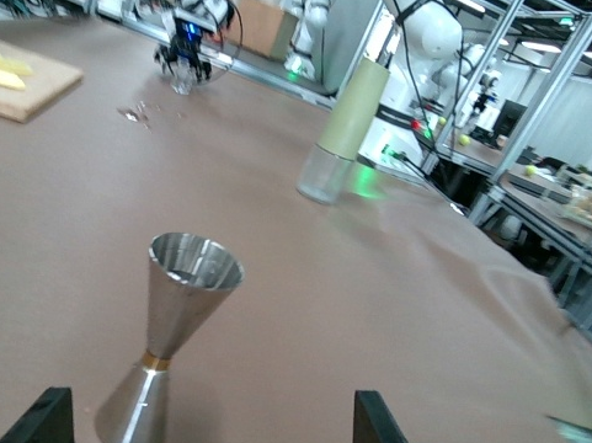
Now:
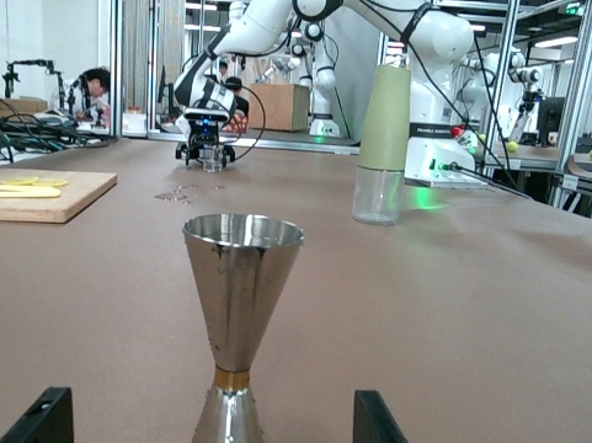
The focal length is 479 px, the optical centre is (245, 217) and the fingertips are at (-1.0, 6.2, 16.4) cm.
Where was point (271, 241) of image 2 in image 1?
[216, 275]
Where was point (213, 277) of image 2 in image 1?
[164, 296]
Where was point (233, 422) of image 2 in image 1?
[149, 393]
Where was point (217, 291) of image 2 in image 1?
[164, 305]
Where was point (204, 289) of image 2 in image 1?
[154, 300]
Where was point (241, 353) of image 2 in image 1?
[169, 348]
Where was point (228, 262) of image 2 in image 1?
[178, 291]
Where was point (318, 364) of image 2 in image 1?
[225, 337]
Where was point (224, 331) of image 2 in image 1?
[164, 329]
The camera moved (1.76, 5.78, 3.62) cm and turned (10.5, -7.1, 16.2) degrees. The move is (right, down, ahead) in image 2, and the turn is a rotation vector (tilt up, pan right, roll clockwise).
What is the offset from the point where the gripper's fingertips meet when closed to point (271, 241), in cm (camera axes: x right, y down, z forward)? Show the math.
Match in image 1: (216, 275)
Lens distortion: small
Corrected for the turn = (216, 275) rotated by (-10.5, 7.1, -16.2) degrees = (306, 364)
Shift in y = 364 - 241 = 123 px
Pixels from centre = 364 - 217 = 147 px
Depth = (focal length × move down - pixels from centre × move ahead) / shift = (479 × 5.78 - 147 × 3.62) / 123 = (2768.62 - 532.14) / 123 = 2236.48 / 123 = 18.2 cm
Right of the camera = (x - centre x) × depth / focal length = (271 - 245) × 18.2 / 479 = 1.0 cm
Down from the camera = (y - centre y) × depth / focal length = (241 - 217) × 18.2 / 479 = 0.9 cm
From the fingertips = (right, down, depth) - fingertips = (1.0, 0.9, 18.2) - (-1.0, 6.2, 16.4) = (2.0, -5.3, 1.8) cm
Is that point where the fingertips would close? no
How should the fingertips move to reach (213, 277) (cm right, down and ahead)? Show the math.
Match in image 1: (164, 296)
Lens distortion: small
Corrected for the turn = (164, 296) rotated by (-10.5, 7.1, -16.2) degrees = (260, 400)
Shift in y = 400 - 277 = 123 px
Pixels from centre = 400 - 217 = 183 px
Depth = (focal length × move down - pixels from centre × move ahead) / shift = (479 × 5.78 - 183 × 3.62) / 123 = (2768.62 - 662.46) / 123 = 2106.16 / 123 = 17.1 cm
Right of the camera = (x - centre x) × depth / focal length = (213 - 245) × 17.1 / 479 = -1.1 cm
Down from the camera = (y - centre y) × depth / focal length = (277 - 217) × 17.1 / 479 = 2.1 cm
From the fingertips = (right, down, depth) - fingertips = (-1.1, 2.1, 17.1) - (-1.0, 6.2, 16.4) = (-0.1, -4.1, 0.7) cm
Is that point where the fingertips would close? no
